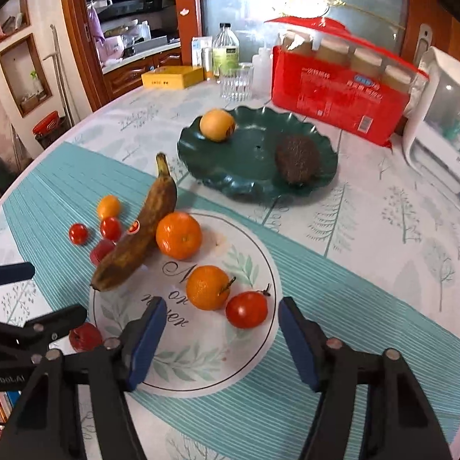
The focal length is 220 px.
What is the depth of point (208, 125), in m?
0.294
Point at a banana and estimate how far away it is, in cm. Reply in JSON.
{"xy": [118, 265], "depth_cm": 18.5}
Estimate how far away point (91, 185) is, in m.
0.296
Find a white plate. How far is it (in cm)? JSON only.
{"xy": [202, 355], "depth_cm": 17.8}
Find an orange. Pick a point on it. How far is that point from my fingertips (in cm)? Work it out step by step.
Where the fingertips would meet: pixel (224, 303), depth: about 12.9 cm
Orange: pixel (179, 234), depth: about 20.0 cm
Ahead = object depth - fingertip depth = 20.0 - 12.9 = 7.1 cm
Right of the fingertips: about -4.2 cm
Down from the fingertips: about -4.5 cm
Total distance = sqrt(ahead^2 + right^2 + down^2) = sqrt(7.1^2 + (-4.2)^2 + (-4.5)^2) = 9.4 cm
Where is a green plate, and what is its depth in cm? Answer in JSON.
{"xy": [238, 166], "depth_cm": 29.1}
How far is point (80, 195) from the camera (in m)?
0.287
